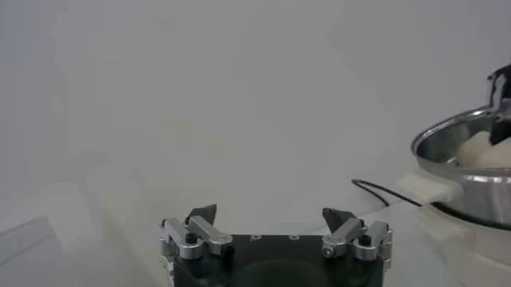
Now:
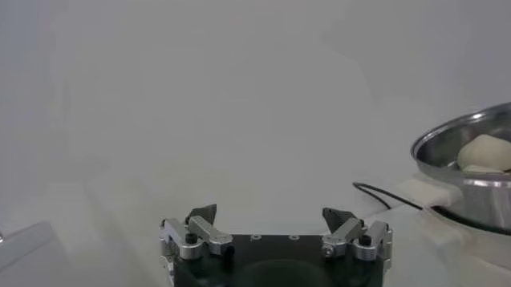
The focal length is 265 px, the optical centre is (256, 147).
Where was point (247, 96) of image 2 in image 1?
[246, 93]
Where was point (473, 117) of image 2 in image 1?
[473, 114]
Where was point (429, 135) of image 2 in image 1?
[429, 131]
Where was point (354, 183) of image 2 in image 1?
[352, 180]
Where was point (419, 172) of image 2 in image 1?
[419, 168]
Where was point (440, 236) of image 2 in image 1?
[439, 232]
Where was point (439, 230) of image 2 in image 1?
[438, 226]
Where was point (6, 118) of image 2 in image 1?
[2, 114]
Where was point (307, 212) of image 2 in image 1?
[306, 210]
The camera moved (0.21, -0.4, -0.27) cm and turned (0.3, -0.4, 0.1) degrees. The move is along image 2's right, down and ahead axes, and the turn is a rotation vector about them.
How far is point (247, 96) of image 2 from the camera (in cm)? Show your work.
In image 1: (246, 93)
Lens distortion: small
With the camera's turn undone = (246, 93) rotated by (-0.3, 0.4, -0.1) degrees = (248, 94)
Shift in y = 94 - 96 = -2 px, too small to triangulate
Depth by eye ≈ 64.0 cm
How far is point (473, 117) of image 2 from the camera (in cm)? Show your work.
In image 1: (473, 114)
Lens distortion: small
With the camera's turn undone = (473, 114) rotated by (-0.3, 0.4, -0.1) degrees = (476, 115)
Shift in x = 476 - 473 = 3 px, too small to triangulate
Depth by eye ≈ 47.6 cm
